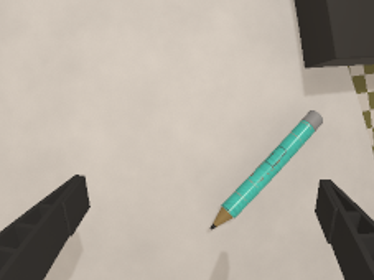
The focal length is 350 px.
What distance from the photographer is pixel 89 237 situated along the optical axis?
9.85 inches

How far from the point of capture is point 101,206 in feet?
0.823

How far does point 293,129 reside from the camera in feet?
0.876

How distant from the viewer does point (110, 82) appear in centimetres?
24.8

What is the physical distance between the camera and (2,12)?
0.755ft

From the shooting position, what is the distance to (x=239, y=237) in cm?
27.1
